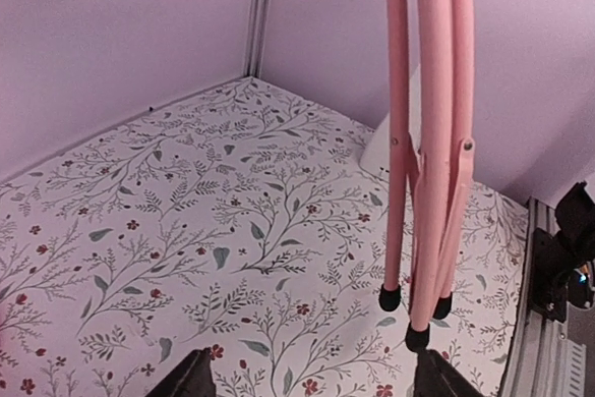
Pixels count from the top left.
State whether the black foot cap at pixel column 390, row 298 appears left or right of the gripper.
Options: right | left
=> right
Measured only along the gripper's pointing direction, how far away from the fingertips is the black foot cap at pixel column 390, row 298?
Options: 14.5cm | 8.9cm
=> 14.5cm
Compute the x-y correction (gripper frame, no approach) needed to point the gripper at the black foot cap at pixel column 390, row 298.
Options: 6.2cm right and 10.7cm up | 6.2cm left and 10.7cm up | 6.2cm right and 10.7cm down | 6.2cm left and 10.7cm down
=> 6.2cm right and 10.7cm down
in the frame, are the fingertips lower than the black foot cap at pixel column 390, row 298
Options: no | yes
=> yes
